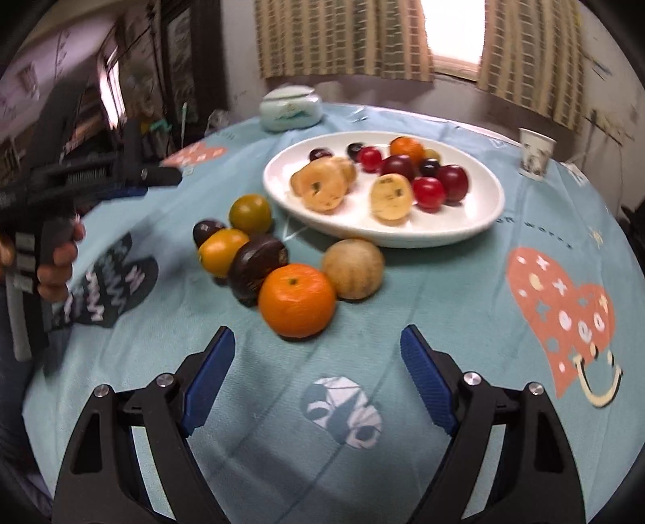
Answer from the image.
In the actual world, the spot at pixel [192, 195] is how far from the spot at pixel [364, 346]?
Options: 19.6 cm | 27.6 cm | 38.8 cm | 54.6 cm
27.6 cm
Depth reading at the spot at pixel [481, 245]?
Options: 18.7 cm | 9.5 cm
18.7 cm
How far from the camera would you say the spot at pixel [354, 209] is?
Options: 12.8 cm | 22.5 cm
22.5 cm
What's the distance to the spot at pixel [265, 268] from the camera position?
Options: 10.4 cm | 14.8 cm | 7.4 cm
14.8 cm
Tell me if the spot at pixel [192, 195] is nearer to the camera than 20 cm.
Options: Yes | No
No
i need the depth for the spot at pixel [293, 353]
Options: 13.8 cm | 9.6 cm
13.8 cm
